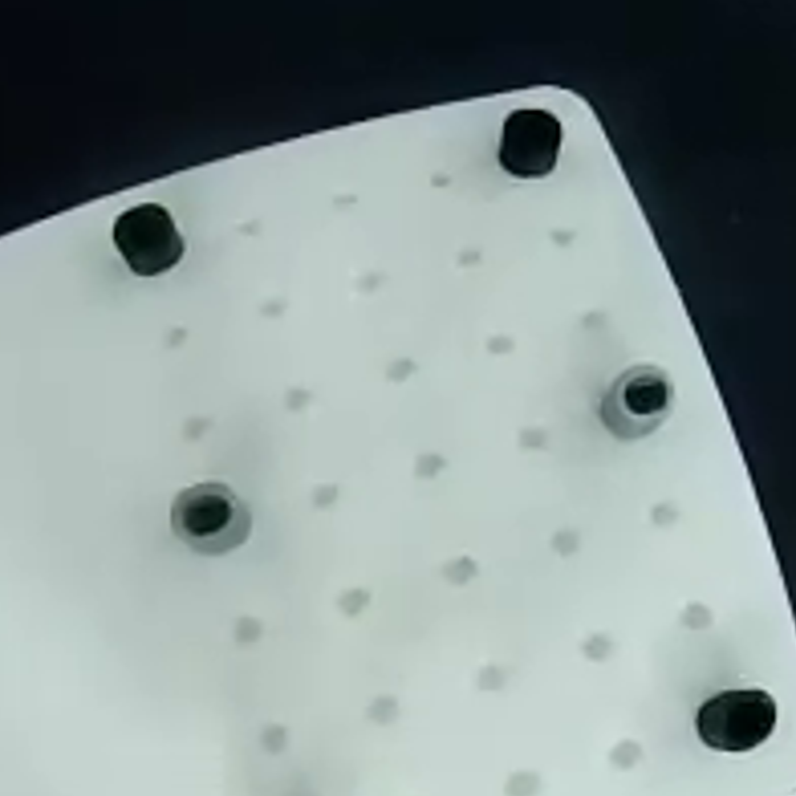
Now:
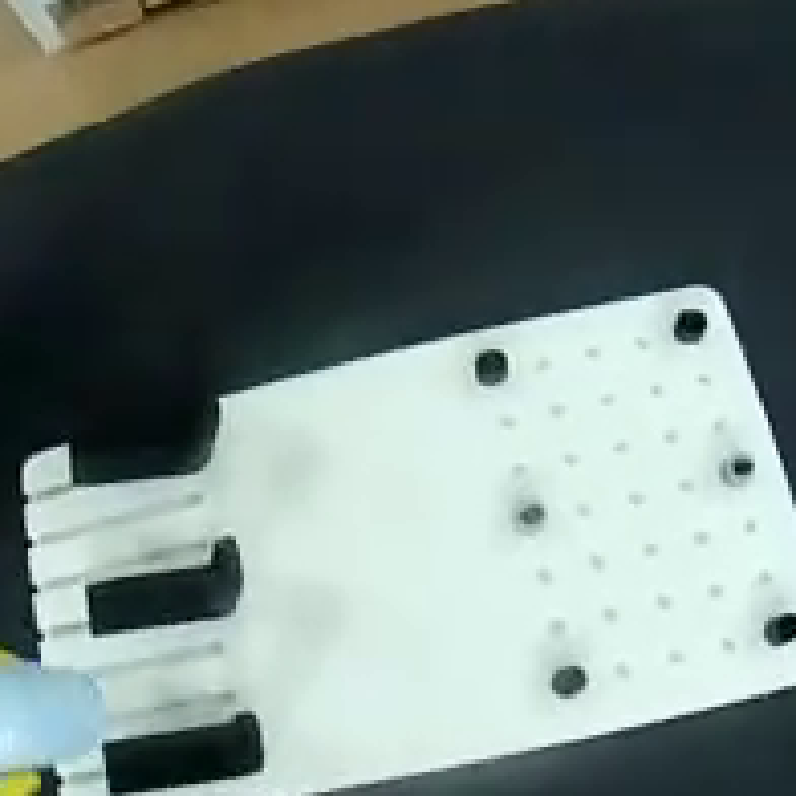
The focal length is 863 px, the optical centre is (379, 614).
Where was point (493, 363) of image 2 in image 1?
[152, 229]
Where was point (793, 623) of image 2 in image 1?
[758, 706]
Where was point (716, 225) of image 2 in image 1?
[577, 10]
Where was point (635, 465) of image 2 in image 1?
[430, 403]
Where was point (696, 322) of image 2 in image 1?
[541, 135]
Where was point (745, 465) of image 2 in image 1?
[650, 392]
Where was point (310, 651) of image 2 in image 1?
out of view
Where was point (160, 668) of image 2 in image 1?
out of view
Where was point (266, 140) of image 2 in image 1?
out of view
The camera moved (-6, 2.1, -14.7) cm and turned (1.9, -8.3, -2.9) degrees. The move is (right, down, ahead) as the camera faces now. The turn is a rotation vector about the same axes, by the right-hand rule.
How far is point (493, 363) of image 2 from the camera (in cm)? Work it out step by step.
Match in image 1: (152, 229)
Lens distortion: too large to triangulate
Estimated depth ≈ 30.3 cm
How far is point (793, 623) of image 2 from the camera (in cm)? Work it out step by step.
Match in image 1: (758, 706)
Lens distortion: too large to triangulate
Estimated depth ≈ 27.5 cm
